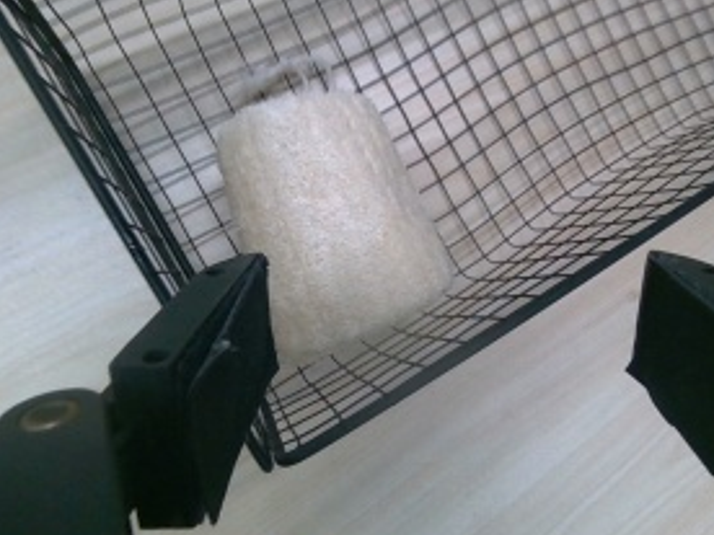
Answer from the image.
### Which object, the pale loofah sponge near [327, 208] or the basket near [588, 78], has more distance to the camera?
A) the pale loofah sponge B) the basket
B)

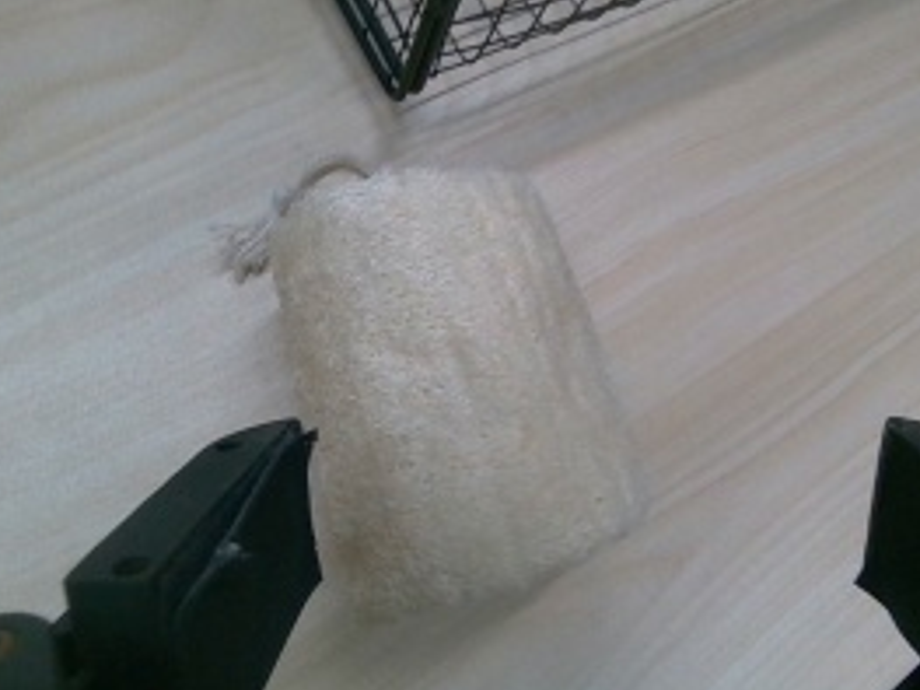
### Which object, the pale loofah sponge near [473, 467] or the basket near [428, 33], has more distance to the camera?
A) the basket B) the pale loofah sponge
A)

